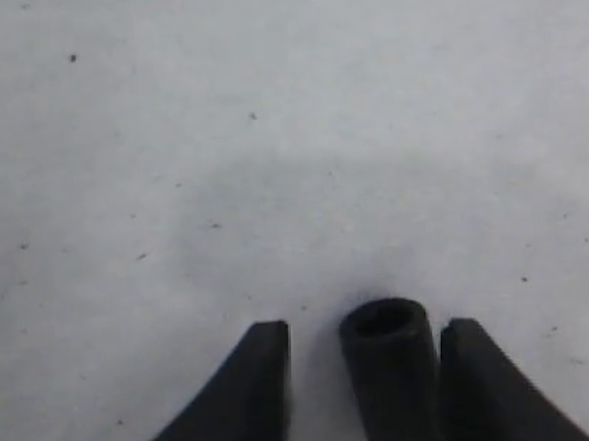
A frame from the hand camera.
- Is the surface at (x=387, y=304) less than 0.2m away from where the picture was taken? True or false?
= True.
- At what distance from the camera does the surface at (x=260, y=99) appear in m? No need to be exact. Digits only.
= 0.13
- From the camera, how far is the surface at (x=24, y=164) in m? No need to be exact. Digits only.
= 0.13
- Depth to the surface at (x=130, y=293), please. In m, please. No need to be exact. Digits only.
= 0.14
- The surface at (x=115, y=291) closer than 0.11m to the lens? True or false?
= False.
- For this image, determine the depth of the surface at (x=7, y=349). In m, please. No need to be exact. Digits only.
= 0.14
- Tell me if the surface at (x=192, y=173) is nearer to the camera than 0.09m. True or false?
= False.
